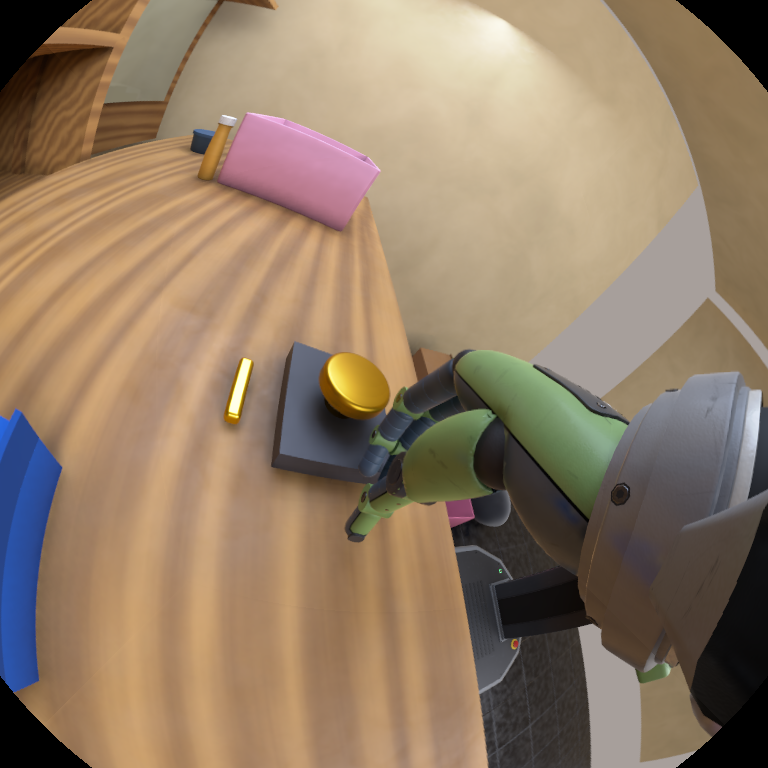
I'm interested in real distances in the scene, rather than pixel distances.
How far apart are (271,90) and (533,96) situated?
113.6cm

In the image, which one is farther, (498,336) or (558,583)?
(498,336)

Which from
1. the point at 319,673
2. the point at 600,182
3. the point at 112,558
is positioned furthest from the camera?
the point at 600,182

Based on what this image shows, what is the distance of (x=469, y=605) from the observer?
2.606 ft

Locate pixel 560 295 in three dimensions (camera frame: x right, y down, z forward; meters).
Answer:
(1.171, -0.587, 1.623)

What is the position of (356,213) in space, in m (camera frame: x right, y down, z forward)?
(-0.080, -0.495, 0.742)

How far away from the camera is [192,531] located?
131mm

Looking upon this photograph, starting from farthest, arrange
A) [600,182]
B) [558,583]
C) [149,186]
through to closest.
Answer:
[600,182]
[558,583]
[149,186]

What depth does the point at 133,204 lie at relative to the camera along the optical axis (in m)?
0.253

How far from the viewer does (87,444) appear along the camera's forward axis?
0.113 meters

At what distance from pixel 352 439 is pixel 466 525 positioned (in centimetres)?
144.8

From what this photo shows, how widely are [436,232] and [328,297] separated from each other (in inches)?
45.85

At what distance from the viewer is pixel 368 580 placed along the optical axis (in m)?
0.173

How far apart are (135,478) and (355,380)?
0.167m

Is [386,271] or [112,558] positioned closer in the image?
[112,558]

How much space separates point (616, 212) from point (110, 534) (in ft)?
7.193

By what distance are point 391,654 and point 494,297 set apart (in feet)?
5.794

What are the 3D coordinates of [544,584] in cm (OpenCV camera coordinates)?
(54.9, 68.6, 72.2)

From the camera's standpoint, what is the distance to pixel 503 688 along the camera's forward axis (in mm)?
774

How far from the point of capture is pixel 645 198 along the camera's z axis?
1.027 meters

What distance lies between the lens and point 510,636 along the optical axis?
2.346ft

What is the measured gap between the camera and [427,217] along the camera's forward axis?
1224mm
